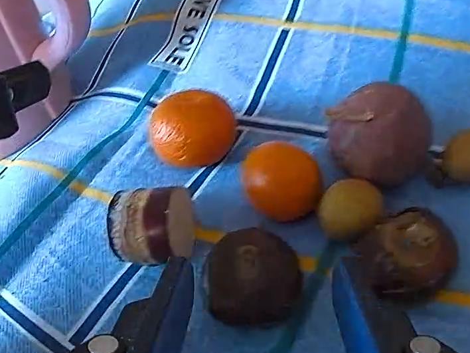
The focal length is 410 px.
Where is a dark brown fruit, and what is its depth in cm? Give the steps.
Location: (253, 274)
Edges: (249, 229), (257, 325)
Size in the image = sqrt((257 - 249)^2 + (325 - 229)^2) = 96 px
Physical size: about 3.5 cm
Distance from the camera = focal length * physical size / size in the image = 410 * 3.5 / 96 = 14.9 cm
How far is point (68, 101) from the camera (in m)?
0.31
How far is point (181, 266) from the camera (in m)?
0.11
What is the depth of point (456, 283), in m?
0.14
